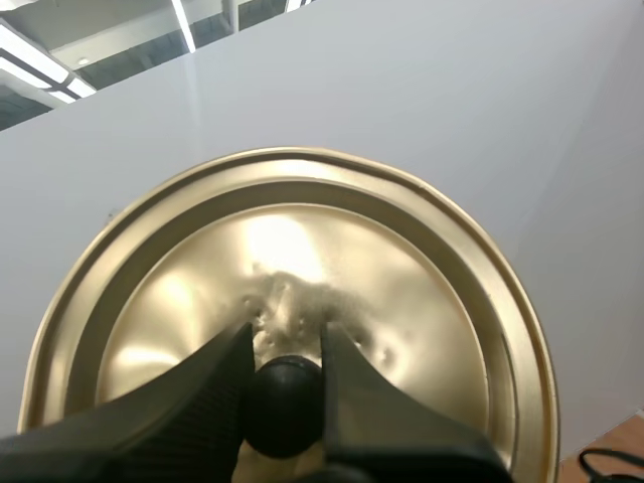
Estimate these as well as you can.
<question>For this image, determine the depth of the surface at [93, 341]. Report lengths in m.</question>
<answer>Somewhere near 0.131 metres.</answer>
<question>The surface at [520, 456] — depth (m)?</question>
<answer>I'd estimate 0.123 metres.</answer>
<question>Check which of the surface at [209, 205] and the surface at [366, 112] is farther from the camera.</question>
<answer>It would be the surface at [366, 112].</answer>
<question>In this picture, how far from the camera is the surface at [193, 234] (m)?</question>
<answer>The camera is 0.141 metres from the surface at [193, 234].</answer>
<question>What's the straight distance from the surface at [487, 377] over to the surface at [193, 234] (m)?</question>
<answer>Roughly 0.115 metres in a straight line.</answer>
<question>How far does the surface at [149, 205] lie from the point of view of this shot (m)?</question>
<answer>The surface at [149, 205] sits about 0.135 metres away.</answer>
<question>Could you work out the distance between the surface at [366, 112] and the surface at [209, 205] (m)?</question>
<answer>They're about 0.400 metres apart.</answer>
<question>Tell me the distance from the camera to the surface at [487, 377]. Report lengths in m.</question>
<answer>Somewhere near 0.134 metres.</answer>
